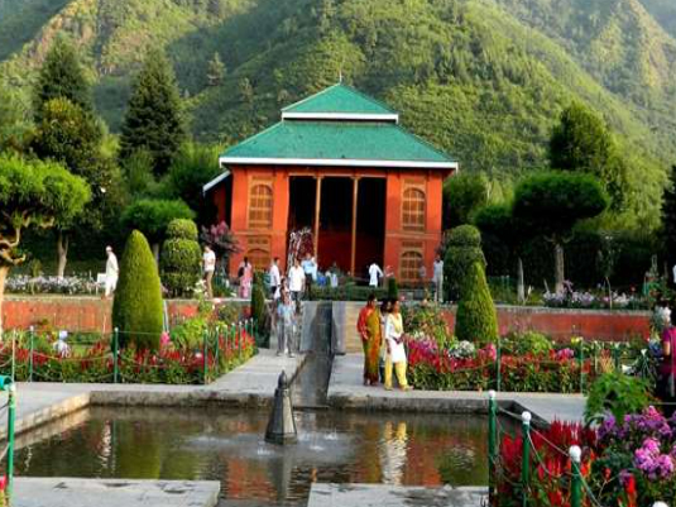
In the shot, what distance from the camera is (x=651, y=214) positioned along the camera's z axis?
45.3 meters

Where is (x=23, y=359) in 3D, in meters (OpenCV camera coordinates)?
(-5.42, 1.83, 14.81)

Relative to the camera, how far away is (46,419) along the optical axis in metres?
11.2

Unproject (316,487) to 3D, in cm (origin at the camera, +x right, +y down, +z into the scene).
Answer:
(-19, 210, 776)

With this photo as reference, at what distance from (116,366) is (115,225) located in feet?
81.9

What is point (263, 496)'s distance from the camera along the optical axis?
317 inches

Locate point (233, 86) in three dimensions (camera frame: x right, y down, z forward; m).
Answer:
(-8.30, -13.20, 68.02)

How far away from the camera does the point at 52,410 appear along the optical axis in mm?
11467

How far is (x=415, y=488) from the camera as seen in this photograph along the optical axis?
7.90m

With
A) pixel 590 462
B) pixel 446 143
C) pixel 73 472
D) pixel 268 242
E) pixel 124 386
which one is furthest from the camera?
pixel 446 143

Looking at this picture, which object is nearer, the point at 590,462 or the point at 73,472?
the point at 590,462

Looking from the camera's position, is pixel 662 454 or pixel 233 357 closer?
pixel 662 454

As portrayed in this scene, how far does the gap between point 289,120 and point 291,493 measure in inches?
1108

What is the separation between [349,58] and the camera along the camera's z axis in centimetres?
6545

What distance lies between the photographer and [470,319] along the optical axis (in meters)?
16.8

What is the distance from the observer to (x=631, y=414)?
641 cm

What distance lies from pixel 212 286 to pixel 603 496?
911 inches

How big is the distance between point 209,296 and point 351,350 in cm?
510

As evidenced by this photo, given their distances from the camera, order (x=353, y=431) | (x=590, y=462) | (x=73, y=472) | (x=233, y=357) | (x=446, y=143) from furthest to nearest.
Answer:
(x=446, y=143) > (x=233, y=357) > (x=353, y=431) > (x=73, y=472) > (x=590, y=462)

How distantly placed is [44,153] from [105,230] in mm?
4219

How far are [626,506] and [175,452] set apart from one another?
617 centimetres

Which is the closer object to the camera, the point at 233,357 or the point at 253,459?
the point at 253,459

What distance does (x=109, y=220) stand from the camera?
38.5m
